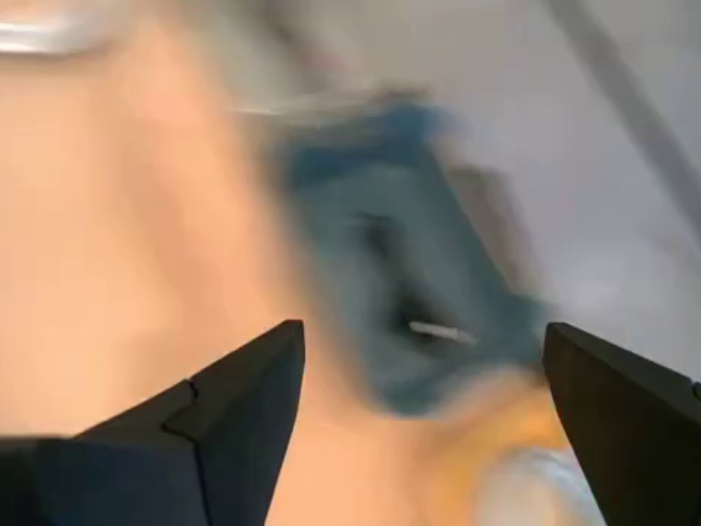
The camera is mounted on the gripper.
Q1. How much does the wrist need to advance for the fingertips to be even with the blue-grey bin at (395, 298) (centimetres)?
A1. About 25.1 cm

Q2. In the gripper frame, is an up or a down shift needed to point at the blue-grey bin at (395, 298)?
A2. Down

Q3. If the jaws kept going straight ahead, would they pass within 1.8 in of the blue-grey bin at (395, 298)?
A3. No

